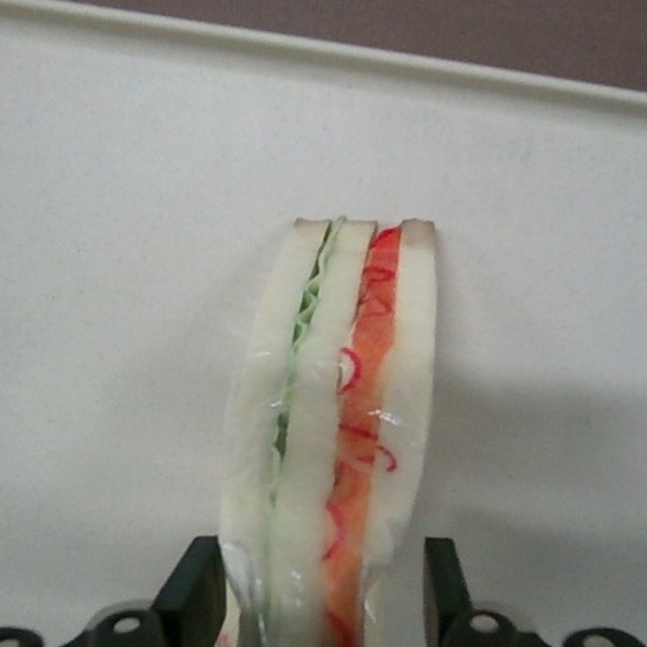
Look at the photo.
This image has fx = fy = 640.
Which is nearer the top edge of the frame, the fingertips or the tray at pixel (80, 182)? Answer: the tray at pixel (80, 182)
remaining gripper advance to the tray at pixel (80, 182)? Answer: approx. 0.063 metres
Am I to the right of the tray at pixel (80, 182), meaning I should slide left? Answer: yes
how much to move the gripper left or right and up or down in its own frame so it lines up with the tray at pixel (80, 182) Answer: left 0.084 metres; up 0.103 metres
